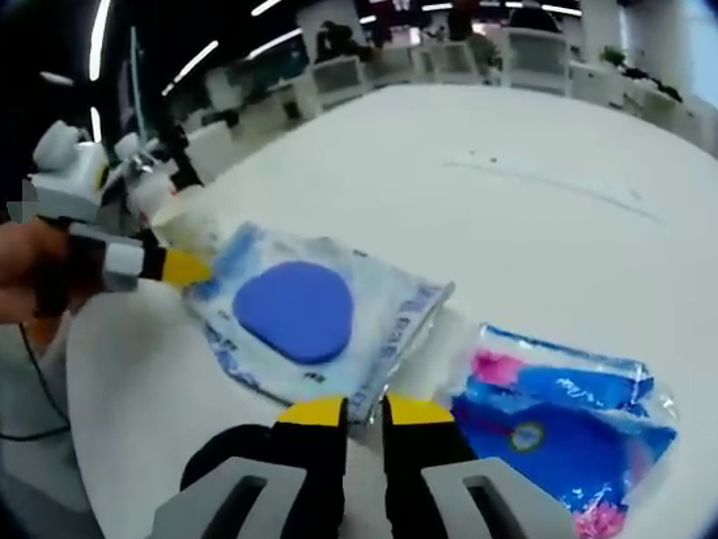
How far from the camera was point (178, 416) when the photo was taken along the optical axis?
15.6 cm

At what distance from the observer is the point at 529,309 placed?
15.7 centimetres

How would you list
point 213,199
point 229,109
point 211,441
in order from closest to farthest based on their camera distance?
point 211,441, point 213,199, point 229,109

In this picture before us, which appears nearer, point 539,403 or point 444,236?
point 539,403

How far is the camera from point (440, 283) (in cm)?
18.6

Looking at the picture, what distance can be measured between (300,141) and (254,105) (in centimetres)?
398.6

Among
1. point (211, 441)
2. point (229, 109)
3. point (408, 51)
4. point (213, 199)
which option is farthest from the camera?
point (229, 109)

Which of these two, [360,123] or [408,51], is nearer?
[360,123]

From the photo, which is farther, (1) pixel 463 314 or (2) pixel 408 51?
(2) pixel 408 51

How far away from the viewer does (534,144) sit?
0.317m

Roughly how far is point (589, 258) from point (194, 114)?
15.671ft

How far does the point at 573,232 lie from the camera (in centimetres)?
18.9

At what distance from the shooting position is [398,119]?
50.0 cm

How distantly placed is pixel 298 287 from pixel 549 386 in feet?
0.601

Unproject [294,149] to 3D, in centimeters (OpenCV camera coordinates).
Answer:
(-12.6, -23.8, 50.5)

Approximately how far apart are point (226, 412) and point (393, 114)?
23.91 inches

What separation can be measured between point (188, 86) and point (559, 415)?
16.026ft

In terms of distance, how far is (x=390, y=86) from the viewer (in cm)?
85.6

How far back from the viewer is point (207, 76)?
2.990 meters

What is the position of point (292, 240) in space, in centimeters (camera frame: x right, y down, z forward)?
(-6.2, -2.7, 25.1)

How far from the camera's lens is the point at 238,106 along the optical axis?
135.50 inches

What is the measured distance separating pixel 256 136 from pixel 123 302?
4.097 metres

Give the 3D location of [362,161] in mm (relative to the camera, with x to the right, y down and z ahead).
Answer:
(6, -154, 375)
